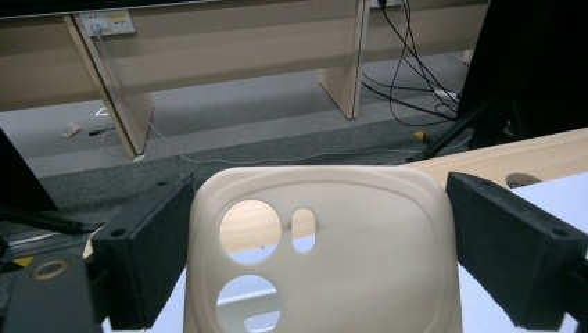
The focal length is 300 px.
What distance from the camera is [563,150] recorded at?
0.442 meters

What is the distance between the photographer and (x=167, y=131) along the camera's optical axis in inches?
69.77

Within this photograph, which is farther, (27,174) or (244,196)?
(27,174)

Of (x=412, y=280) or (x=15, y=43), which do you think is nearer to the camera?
(x=412, y=280)

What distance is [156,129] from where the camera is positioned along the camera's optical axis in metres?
1.738

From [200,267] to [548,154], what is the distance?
0.534 m

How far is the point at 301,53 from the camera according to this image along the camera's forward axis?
1501 millimetres

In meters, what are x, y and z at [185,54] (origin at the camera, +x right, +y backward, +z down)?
(-0.499, -1.379, -0.516)

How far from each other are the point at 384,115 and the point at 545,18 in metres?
0.844

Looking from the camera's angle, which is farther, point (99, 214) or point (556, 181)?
point (99, 214)

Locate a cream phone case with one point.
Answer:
[322,250]

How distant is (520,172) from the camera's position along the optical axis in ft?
1.347

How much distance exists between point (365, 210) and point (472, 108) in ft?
4.800

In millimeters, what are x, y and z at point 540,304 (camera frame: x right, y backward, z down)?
(55, -67, 31)

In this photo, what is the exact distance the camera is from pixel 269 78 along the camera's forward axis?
90.64 inches

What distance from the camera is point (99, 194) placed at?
1366 mm

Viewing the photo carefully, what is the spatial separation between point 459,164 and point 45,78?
154.3 centimetres

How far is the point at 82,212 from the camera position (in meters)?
1.287
